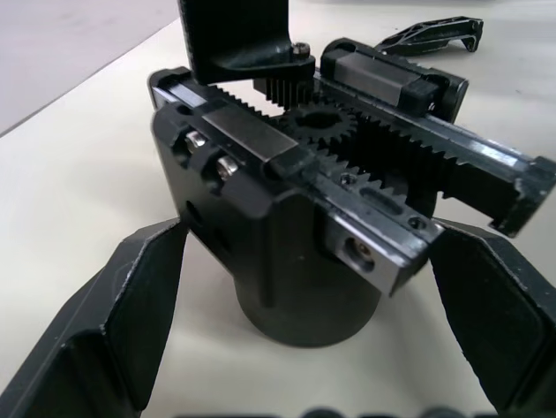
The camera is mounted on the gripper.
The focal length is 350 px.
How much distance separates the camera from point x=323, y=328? 86 millimeters
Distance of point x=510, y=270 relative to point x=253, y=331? 64 millimeters
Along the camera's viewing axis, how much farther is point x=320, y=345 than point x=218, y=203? 27 millimeters
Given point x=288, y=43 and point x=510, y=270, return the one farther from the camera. point x=288, y=43
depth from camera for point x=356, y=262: 64 millimeters
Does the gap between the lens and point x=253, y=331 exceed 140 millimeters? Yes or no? no
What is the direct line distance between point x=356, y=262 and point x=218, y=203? 28 millimeters
